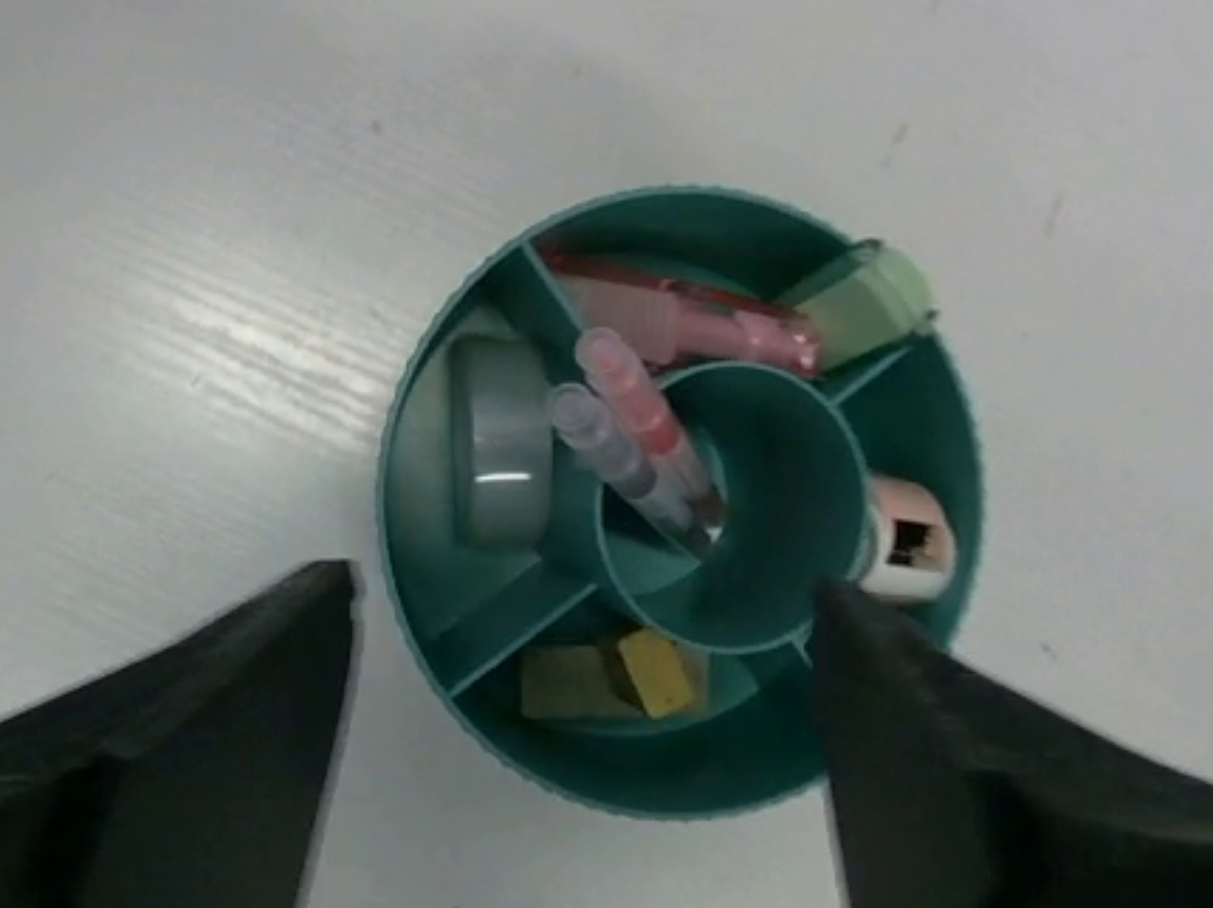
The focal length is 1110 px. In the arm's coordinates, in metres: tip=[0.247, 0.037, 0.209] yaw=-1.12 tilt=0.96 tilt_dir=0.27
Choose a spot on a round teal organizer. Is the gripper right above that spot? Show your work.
Round teal organizer: pixel (785, 444)
Spot straight below the gripper: (457, 563)
Gap right in the image ~ 0.071 m
Gap up in the image ~ 0.030 m
Image right, in the arm's axes = (cos(yaw), sin(yaw)) = (cos(-1.12), sin(-1.12)) = (0.436, -0.900)
Image up, in the arm's axes = (-sin(yaw), cos(yaw)) = (0.900, 0.436)
Move = gap right * image right + gap up * image up = 0.071 * (0.436, -0.900) + 0.030 * (0.900, 0.436) = (0.058, -0.051) m
Goal = tip + move = (0.247, 0.037) + (0.058, -0.051) = (0.305, -0.014) m
Length of the move = sqrt(0.058**2 + (-0.051)**2) = 0.077 m
Lined up (within 0.02 m)? 0.077 >= 0.02, so no
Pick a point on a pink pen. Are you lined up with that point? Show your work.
Pink pen: pixel (610, 362)
Spot straight below the gripper: (457, 563)
Gap right in the image ~ 0.011 m
Gap up in the image ~ 0.037 m
Image right, in the arm's axes = (cos(yaw), sin(yaw)) = (cos(-1.12), sin(-1.12)) = (0.436, -0.900)
Image up, in the arm's axes = (-sin(yaw), cos(yaw)) = (0.900, 0.436)
Move = gap right * image right + gap up * image up = 0.011 * (0.436, -0.900) + 0.037 * (0.900, 0.436) = (0.038, 0.006) m
Goal = tip + move = (0.247, 0.037) + (0.038, 0.006) = (0.285, 0.043) m
Length of the move = sqrt(0.038**2 + 0.006**2) = 0.038 m
Lined up (within 0.02 m)? 0.038 >= 0.02, so no
